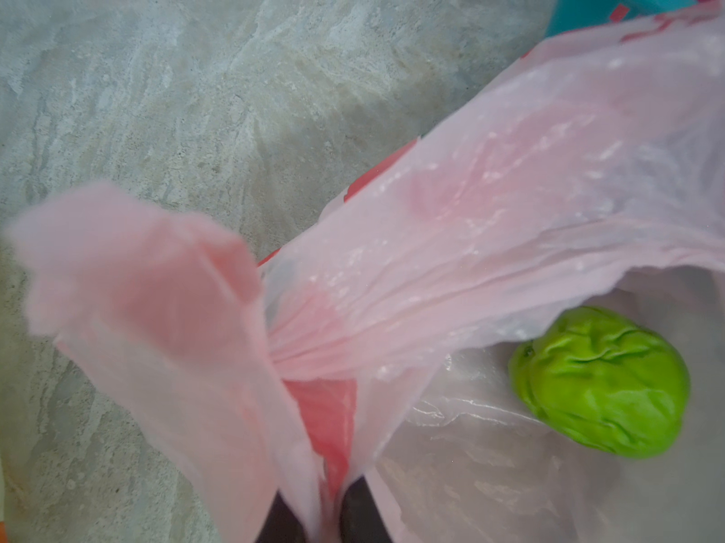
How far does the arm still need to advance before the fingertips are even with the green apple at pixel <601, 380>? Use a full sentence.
Depth-wise, along the approach, the green apple at pixel <601, 380> lies in front of the fingers by 46 millimetres.

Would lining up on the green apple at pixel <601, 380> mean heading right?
Yes.

